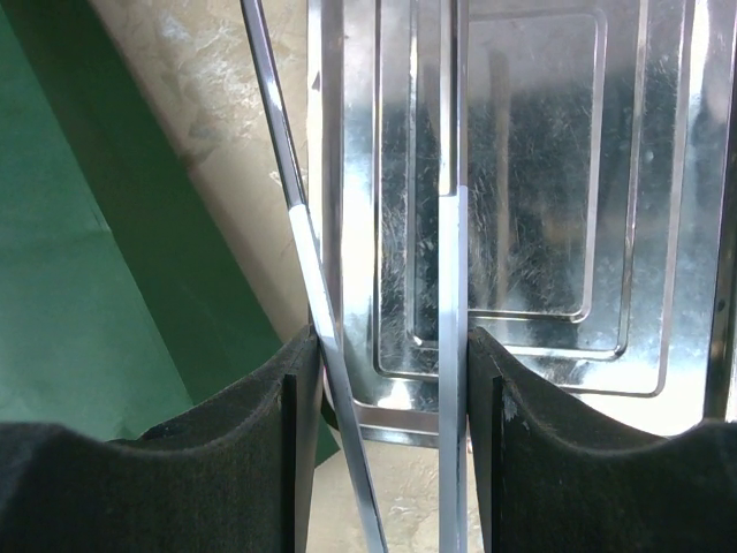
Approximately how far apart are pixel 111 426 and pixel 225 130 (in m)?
0.203

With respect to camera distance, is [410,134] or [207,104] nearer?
[410,134]

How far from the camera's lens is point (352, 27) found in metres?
0.309

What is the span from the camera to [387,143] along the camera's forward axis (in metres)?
0.311

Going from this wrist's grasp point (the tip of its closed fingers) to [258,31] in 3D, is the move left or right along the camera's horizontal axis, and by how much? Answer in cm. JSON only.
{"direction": "left", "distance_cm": 3.7}

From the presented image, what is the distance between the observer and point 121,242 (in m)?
0.255

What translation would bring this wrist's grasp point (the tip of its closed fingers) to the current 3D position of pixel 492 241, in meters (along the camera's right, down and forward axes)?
(0.067, -0.039, 0.149)

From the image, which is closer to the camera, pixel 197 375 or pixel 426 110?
pixel 197 375

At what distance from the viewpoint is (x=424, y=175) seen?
1.006ft

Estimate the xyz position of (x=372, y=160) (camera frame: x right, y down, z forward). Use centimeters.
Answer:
(0.3, -7.3, 31.5)

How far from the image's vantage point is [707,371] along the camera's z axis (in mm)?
268

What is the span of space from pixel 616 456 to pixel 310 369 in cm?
8.4

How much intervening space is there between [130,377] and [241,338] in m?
0.065

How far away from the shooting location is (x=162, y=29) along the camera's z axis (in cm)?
35.0

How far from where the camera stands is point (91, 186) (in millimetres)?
260

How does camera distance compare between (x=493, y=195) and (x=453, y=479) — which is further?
(x=493, y=195)

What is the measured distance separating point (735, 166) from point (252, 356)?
11.22 inches

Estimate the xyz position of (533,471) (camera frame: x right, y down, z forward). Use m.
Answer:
(0.024, 0.028, 0.070)

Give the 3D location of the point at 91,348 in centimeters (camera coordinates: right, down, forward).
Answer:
(-12.8, 3.3, 23.7)

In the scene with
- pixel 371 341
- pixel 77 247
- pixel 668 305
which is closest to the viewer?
pixel 77 247

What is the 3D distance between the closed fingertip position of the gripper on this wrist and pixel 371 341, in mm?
180

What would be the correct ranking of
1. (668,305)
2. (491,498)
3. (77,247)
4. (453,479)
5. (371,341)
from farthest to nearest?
(371,341) → (668,305) → (77,247) → (453,479) → (491,498)

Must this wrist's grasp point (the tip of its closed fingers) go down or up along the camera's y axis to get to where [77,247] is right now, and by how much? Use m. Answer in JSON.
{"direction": "up", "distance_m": 0.032}

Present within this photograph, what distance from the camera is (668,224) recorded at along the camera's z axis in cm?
26.8

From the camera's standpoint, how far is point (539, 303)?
0.294m

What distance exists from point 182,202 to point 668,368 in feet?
1.010

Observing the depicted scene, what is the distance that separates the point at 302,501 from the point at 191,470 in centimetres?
6.5
